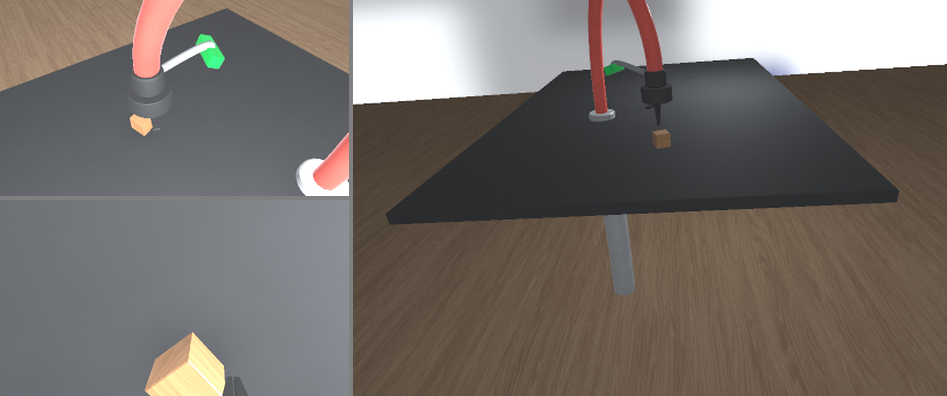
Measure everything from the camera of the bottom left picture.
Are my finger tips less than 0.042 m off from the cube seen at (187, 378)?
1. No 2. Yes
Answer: 2
